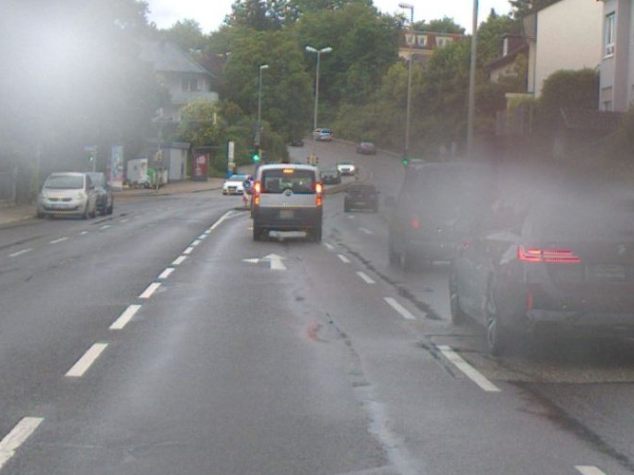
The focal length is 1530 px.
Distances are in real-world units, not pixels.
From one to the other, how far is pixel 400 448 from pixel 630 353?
15.0ft

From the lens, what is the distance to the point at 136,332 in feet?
49.5

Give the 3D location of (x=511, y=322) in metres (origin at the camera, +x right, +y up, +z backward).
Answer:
(1.61, -0.67, -12.75)

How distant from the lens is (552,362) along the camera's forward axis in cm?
1296

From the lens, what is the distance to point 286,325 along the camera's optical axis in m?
15.9

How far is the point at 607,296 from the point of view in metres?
12.7

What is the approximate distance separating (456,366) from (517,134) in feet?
163

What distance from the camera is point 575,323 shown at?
499 inches

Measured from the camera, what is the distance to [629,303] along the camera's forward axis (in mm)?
12629

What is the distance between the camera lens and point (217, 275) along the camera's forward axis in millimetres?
23731

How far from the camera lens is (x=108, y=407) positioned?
403 inches

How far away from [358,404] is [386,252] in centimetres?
2191

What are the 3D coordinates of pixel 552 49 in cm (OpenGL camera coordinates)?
(1112, 843, -7219)

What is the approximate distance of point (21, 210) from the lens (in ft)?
185

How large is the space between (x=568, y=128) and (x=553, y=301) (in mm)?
41990

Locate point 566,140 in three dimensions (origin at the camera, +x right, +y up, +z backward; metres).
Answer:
(9.23, 3.44, -56.61)

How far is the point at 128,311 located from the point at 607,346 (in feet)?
20.7
